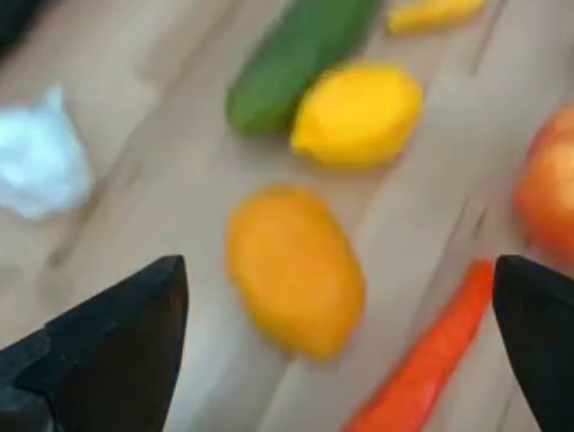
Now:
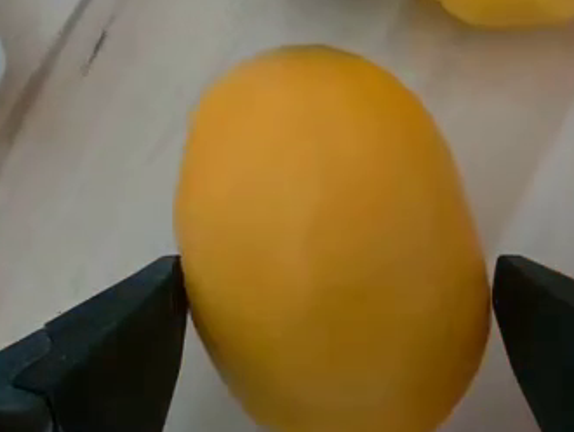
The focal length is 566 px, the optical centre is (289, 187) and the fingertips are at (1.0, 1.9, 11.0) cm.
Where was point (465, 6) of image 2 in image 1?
[322, 160]
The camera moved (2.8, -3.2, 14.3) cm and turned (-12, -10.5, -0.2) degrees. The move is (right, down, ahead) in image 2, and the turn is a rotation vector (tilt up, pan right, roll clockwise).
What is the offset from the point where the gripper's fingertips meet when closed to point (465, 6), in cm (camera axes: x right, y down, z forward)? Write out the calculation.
In image 1: (322, 160)
Lens distortion: small, but there's too little parallax to triangulate reliably
Estimated depth ≈ 12.2 cm
Right of the camera = (x - centre x) · depth / focal length = (465 - 289) · 12.2 / 566 = 3.8 cm
Down from the camera = (y - centre y) · depth / focal length = (6 - 187) · 12.2 / 566 = -3.9 cm
From the fingertips = (right, down, depth) - fingertips = (3.8, -3.9, 12.2) - (1.0, 1.9, 11.0) = (2.8, -5.8, 1.2) cm
Between the fingers? no
